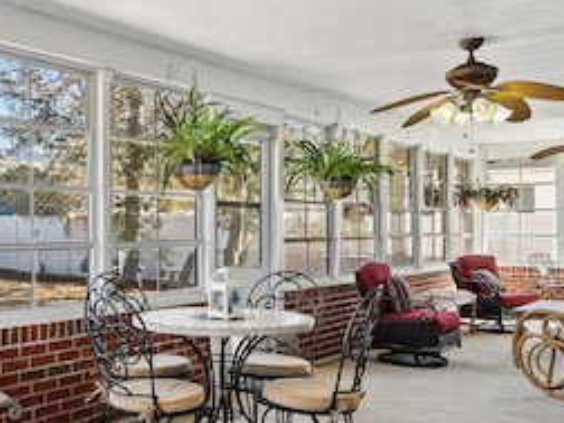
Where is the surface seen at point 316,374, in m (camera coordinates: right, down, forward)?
(0.26, 1.33, 6.24)

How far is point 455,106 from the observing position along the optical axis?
5282 mm

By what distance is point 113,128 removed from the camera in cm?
468

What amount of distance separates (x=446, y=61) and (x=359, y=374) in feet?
10.2

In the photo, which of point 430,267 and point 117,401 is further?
point 430,267

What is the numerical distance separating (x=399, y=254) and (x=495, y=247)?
317 centimetres

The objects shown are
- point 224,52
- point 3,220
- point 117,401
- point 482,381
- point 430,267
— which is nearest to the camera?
point 117,401

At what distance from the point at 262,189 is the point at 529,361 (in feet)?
7.93

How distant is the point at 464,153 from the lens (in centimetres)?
1045

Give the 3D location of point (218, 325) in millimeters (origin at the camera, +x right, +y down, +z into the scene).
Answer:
(-298, 528, 3485)

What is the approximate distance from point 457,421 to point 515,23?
241 cm

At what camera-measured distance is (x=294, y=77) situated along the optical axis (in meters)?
6.26

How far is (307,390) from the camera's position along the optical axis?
345 centimetres

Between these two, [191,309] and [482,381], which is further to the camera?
[482,381]

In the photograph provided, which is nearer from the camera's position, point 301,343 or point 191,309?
point 191,309

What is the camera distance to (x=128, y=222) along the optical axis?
484 cm

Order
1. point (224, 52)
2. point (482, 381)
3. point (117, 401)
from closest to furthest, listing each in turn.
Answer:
1. point (117, 401)
2. point (224, 52)
3. point (482, 381)

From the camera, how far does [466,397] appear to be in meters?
5.74

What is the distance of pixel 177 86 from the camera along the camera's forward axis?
520 centimetres

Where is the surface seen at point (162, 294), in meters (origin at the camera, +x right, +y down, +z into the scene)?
(-0.81, 0.56, 5.04)

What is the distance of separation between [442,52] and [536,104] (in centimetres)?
274

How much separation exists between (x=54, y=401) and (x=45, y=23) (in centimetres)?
212

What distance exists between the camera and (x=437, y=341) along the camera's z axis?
6.87 metres
